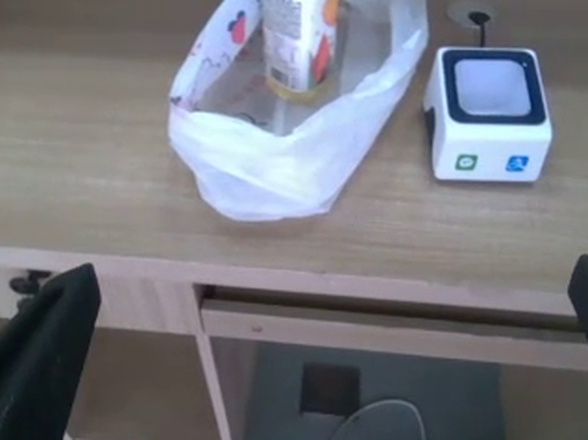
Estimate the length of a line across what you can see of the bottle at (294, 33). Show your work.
True span ≈ 6.8 cm
Edge pixels: (263, 33), (335, 33)
Span in pixels = 335 - 263 = 72 px
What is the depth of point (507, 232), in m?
0.54
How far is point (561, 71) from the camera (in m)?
0.66
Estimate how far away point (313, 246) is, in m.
0.53
